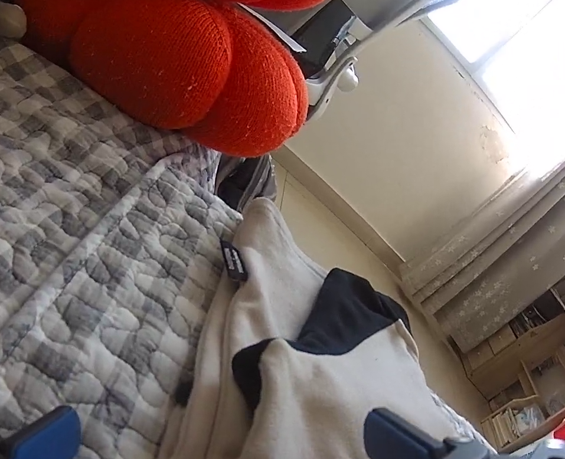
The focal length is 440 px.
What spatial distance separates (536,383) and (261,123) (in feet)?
8.107

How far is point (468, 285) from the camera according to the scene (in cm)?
220.9

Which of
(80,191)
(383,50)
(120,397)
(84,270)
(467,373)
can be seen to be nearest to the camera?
(120,397)

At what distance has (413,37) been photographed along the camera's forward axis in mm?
1999

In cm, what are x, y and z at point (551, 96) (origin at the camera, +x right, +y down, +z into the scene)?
(148.5, -78.8, 203.1)

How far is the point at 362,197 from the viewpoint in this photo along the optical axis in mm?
2322

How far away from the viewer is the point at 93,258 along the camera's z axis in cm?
20.4

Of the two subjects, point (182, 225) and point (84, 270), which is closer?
point (84, 270)

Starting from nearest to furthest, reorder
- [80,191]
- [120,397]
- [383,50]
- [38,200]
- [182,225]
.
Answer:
[120,397] → [38,200] → [80,191] → [182,225] → [383,50]

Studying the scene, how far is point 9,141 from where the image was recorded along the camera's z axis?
0.767 ft

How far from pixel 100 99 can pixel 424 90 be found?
2.050 meters

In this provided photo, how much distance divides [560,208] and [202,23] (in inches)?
88.53

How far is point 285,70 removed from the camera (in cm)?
43.4

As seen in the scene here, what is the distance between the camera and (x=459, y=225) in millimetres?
2189

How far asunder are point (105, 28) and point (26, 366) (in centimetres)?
28.8

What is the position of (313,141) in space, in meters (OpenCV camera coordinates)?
(0.165, -0.452, 2.227)

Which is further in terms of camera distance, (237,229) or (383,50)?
(383,50)

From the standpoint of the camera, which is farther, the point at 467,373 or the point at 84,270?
the point at 467,373

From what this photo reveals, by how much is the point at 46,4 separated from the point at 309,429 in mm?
388

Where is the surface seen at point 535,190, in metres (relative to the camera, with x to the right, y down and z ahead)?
(1.254, -0.243, 1.933)

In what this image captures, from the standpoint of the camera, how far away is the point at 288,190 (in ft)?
6.670

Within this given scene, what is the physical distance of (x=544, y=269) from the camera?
6.975 ft

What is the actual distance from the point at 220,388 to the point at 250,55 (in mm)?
319
